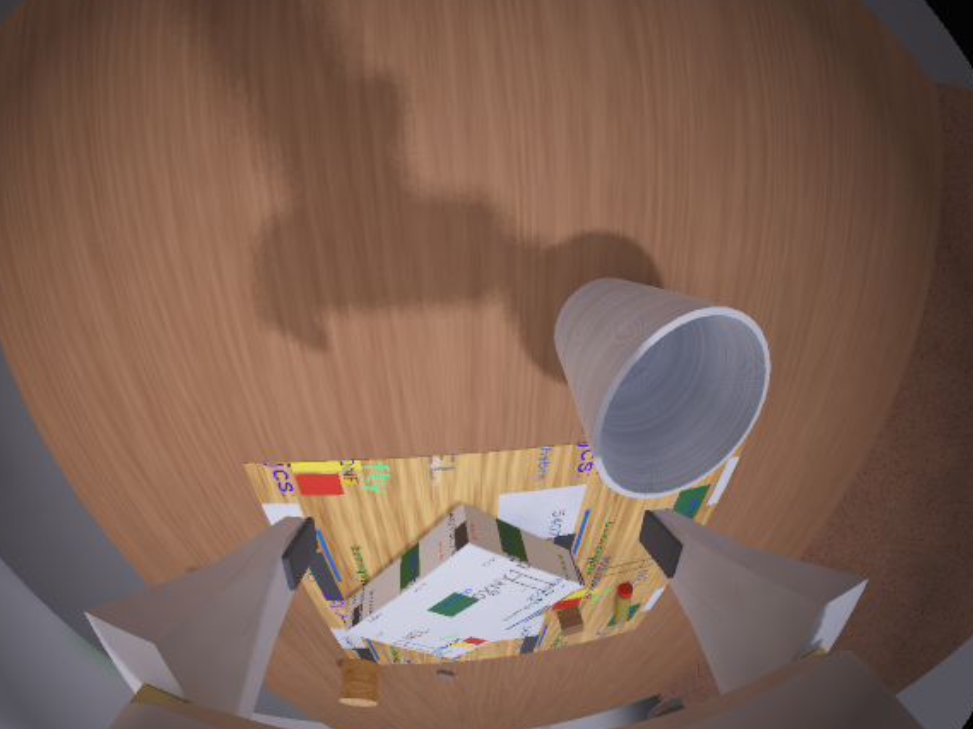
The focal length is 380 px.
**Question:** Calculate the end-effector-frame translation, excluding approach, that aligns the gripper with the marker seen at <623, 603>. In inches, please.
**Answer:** right by 7.4 inches; down by 9.4 inches

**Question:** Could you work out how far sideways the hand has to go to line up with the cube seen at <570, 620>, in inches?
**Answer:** right by 4.9 inches

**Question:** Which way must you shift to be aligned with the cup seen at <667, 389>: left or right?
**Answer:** right

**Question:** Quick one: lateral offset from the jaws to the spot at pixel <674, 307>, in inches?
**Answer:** right by 2.8 inches

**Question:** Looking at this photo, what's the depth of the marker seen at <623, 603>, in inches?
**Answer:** 14.0 inches

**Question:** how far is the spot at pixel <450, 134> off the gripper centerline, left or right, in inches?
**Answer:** left by 0.4 inches

